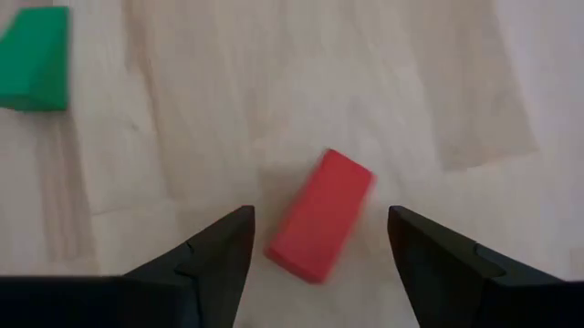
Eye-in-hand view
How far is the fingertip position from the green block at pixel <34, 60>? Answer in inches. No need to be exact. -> The gap is 7 in.
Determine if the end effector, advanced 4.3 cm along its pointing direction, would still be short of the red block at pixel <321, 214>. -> No
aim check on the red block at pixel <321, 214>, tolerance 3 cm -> Yes
